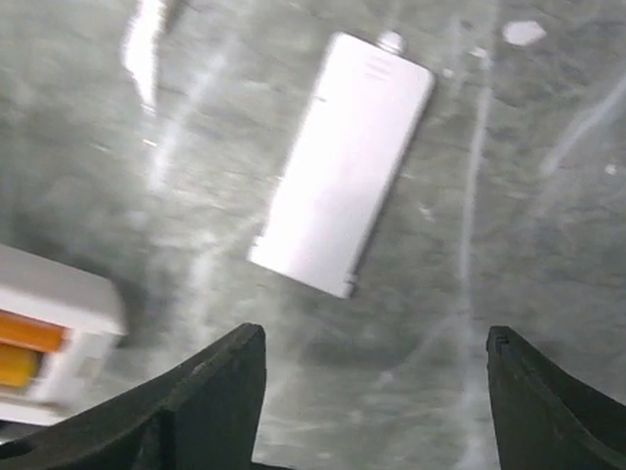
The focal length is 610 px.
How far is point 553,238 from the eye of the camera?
0.478 feet

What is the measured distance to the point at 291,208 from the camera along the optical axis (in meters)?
0.157

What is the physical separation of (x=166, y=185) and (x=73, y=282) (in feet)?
0.106

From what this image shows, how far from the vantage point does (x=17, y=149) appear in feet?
0.545

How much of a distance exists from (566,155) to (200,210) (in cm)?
9.2

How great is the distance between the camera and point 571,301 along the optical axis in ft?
0.494

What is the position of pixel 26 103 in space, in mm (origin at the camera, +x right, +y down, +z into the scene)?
(-70, -32, 161)

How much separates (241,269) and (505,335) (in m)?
0.073

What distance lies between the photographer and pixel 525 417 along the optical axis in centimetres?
9.9

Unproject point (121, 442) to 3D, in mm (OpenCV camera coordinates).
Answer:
(-24, 26, 80)

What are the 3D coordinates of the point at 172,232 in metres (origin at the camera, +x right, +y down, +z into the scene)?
(-0.036, 0.000, 0.166)

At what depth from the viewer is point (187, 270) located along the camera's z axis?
0.169 metres

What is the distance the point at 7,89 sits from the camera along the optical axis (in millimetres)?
161

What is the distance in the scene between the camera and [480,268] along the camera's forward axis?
6.00 inches

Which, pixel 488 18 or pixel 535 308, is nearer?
pixel 488 18

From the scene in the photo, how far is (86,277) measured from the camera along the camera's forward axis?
16.1 centimetres

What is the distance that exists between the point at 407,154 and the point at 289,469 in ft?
0.343

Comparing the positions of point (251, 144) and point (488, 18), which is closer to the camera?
point (488, 18)

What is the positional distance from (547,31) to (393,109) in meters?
0.038

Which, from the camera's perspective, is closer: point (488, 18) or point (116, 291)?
point (488, 18)

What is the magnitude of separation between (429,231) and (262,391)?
5.7cm
